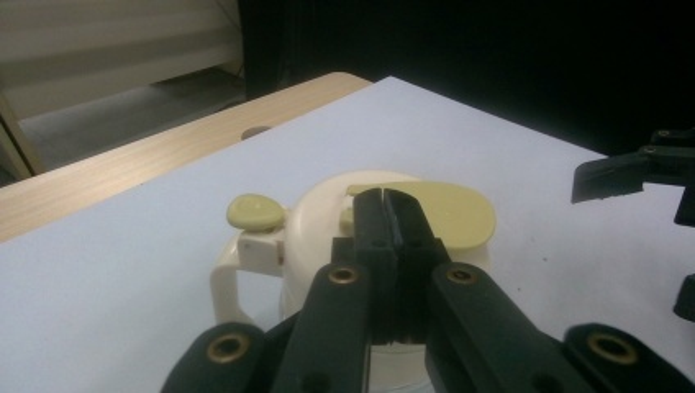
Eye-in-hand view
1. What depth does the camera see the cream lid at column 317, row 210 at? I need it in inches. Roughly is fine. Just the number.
5
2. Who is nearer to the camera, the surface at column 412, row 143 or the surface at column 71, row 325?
surface at column 71, row 325
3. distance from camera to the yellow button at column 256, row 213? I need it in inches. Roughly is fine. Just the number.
5
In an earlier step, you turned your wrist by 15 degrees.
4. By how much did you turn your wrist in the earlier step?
I turned my wrist by 15 degrees.
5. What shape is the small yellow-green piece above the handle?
It is a rounded oval.
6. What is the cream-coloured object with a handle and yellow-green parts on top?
It looks like a lidded jug or dispenser.
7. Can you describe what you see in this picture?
A black gripper is in front of a cream container with yellow-green parts and a handle, which stands on a white surface over a light wooden table.
